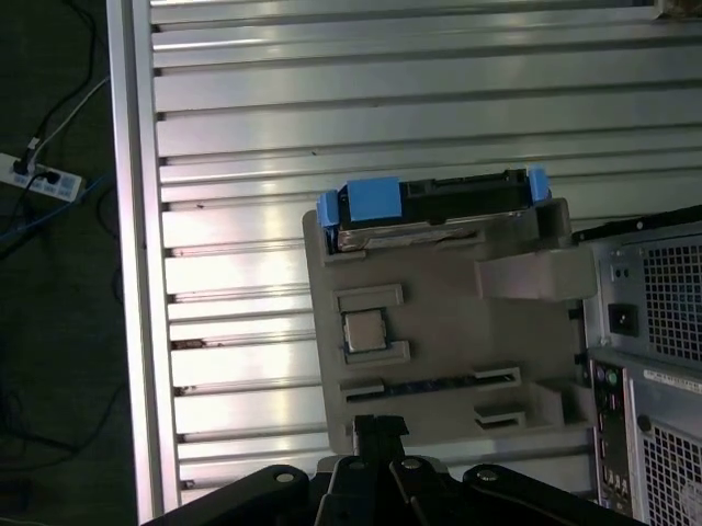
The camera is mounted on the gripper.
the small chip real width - 0.03 m
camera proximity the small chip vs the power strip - the small chip
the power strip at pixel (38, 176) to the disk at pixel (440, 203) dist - 1.32 m
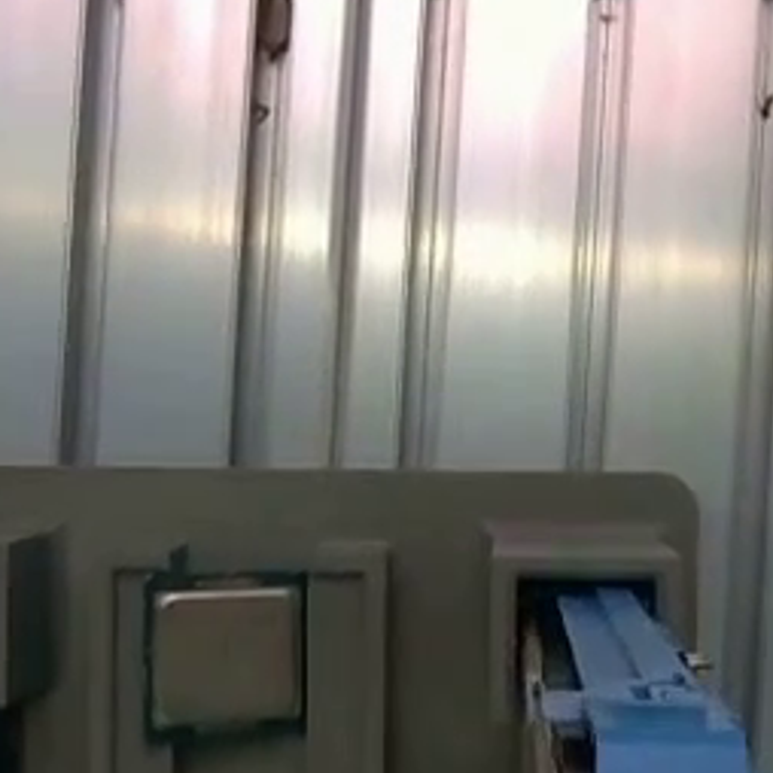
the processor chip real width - 0.03 m
